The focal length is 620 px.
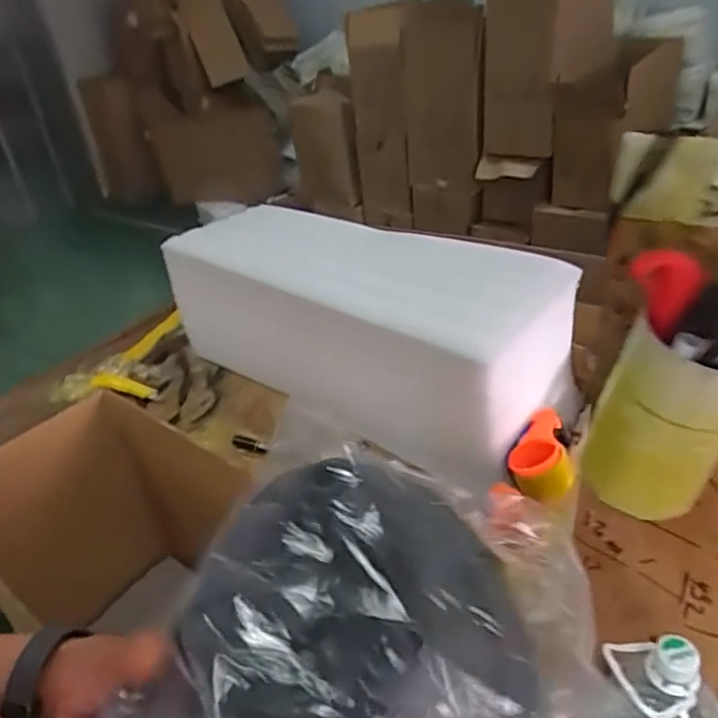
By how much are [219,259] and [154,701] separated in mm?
959

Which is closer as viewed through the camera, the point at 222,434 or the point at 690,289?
the point at 690,289

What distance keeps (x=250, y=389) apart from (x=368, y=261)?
0.39 metres

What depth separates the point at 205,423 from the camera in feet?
3.75

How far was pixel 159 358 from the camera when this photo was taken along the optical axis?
4.397 feet

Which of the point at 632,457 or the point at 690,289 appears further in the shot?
the point at 632,457

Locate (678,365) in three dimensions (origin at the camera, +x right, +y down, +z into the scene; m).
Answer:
(0.184, 0.004, 0.356)

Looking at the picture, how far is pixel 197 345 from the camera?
131.7 cm

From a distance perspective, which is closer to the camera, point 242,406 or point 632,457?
point 632,457

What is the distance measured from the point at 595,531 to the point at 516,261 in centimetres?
49.9

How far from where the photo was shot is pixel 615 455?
42.9 cm

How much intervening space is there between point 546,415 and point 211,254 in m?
0.69

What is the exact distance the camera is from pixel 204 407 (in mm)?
1184

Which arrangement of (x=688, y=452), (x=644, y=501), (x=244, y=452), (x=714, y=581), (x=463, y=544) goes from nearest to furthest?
(x=463, y=544), (x=688, y=452), (x=644, y=501), (x=714, y=581), (x=244, y=452)

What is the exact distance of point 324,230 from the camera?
3.975 feet

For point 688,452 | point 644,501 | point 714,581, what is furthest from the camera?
point 714,581

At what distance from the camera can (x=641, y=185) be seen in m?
0.41

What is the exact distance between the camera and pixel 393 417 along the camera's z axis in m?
0.94

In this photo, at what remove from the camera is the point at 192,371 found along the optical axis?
1.30m

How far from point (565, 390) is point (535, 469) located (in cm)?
18.1

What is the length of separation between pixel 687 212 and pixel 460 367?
44.2 cm

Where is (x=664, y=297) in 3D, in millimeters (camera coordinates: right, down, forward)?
(184, -37, 371)

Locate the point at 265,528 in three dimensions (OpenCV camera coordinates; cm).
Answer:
(-5.3, 9.6, 35.0)
